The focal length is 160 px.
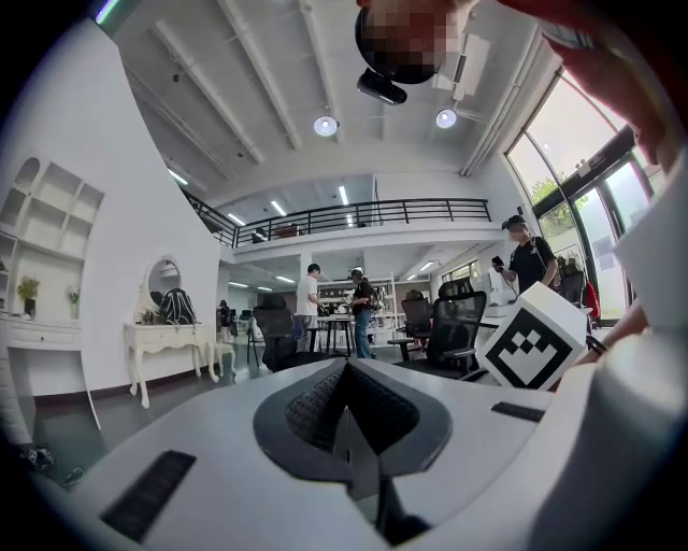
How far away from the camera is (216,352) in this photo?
1794mm

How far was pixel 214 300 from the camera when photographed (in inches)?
88.37
